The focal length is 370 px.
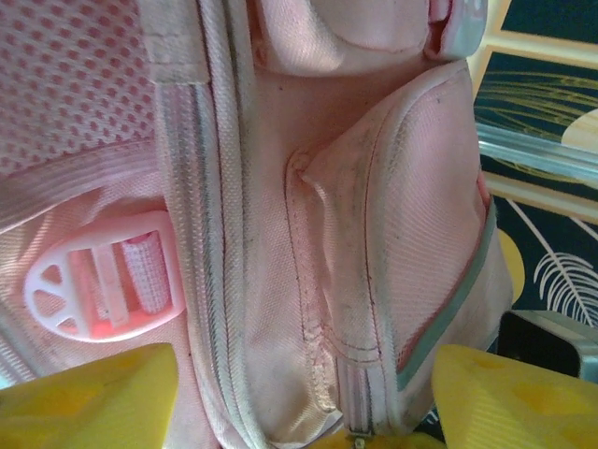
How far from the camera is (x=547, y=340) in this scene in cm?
14.3

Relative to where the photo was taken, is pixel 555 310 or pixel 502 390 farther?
pixel 555 310

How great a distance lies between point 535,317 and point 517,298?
636 mm

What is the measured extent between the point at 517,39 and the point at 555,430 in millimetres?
602

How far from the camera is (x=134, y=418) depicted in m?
0.07

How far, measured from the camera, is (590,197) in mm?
701

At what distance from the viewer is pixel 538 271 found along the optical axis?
69.7 cm

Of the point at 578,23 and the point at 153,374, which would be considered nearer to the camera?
the point at 153,374

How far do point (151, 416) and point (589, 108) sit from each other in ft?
2.44

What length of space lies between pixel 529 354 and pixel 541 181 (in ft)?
2.33

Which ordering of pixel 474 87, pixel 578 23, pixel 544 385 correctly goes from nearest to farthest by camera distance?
pixel 544 385, pixel 578 23, pixel 474 87

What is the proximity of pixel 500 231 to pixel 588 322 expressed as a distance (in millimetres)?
214

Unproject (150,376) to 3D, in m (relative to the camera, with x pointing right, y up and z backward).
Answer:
(-0.032, -0.033, -0.081)

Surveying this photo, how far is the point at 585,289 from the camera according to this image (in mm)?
671

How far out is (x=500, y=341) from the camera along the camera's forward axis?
16.8cm

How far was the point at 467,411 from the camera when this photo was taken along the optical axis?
8.0 centimetres

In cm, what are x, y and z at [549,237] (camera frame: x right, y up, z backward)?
(48.6, -2.0, -70.4)

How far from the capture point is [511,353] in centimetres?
16.2

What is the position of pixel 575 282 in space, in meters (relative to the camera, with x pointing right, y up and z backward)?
(0.515, -0.104, -0.677)

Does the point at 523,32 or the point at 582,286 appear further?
the point at 582,286

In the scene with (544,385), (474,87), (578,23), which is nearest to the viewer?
(544,385)

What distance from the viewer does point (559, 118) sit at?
2.071 ft

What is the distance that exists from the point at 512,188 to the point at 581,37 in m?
0.32
